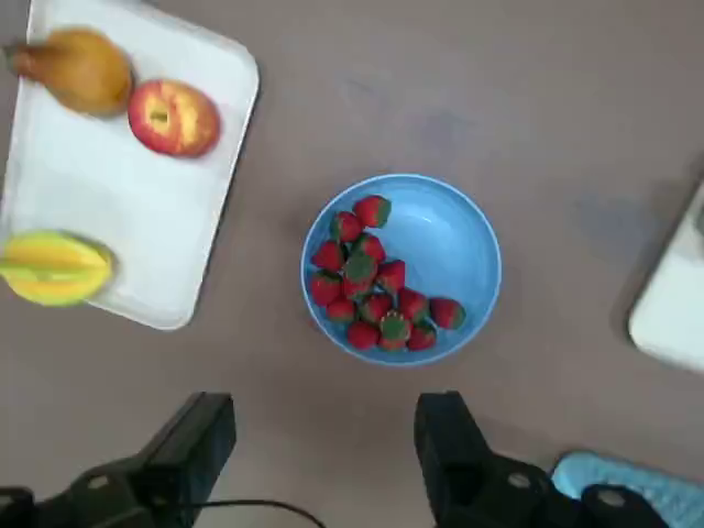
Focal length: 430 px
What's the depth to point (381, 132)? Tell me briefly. It's roughly 41.5 cm from the lens.
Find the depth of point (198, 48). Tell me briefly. 40.4 cm from the camera.
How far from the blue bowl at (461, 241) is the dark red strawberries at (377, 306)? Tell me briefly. roughly 10.8 cm
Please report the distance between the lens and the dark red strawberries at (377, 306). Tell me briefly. 42.9 cm or so.
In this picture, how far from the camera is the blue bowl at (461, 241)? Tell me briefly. Around 43.3 cm.
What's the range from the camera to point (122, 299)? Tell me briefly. Approximately 47.4 cm.
